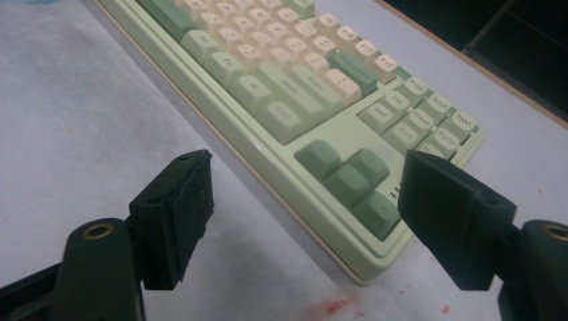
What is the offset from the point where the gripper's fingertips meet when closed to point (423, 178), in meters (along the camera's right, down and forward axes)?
(0.033, -0.001, -0.025)

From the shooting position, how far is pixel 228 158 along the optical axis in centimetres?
15.9

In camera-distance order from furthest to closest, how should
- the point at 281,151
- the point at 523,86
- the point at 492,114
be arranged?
the point at 523,86
the point at 492,114
the point at 281,151

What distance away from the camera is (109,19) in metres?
0.20

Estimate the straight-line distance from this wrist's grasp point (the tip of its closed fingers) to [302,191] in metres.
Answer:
0.03

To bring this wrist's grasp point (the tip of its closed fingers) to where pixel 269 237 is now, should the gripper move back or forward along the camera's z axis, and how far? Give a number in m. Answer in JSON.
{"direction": "forward", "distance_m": 0.026}

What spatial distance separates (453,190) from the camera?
76 millimetres

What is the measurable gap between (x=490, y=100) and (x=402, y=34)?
13.1cm

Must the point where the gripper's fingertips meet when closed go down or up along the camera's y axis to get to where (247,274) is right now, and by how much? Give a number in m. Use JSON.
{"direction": "down", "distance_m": 0.043}

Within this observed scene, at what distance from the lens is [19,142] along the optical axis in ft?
0.42

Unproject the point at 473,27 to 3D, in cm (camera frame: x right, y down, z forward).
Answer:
(89.5, -62.7, 136.0)

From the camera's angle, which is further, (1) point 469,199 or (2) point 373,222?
(2) point 373,222

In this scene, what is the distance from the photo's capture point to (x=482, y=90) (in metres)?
0.34

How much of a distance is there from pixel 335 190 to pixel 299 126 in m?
0.04

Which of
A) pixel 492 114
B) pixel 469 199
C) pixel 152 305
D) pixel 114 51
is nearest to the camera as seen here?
pixel 469 199

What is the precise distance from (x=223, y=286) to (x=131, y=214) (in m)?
0.07

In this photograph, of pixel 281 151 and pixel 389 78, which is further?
pixel 389 78

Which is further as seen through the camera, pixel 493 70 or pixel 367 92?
pixel 493 70

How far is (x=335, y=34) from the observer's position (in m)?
0.22

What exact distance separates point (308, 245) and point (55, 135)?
0.13m

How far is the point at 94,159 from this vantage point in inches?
5.32

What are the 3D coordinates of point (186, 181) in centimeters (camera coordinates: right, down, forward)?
(-2.6, 0.6, 7.8)

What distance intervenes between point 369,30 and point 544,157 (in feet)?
0.73

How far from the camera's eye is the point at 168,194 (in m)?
0.07

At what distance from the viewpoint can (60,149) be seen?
133 mm

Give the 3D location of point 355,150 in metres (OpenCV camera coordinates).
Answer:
(0.040, -0.005, 0.160)

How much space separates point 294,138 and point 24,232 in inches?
4.64
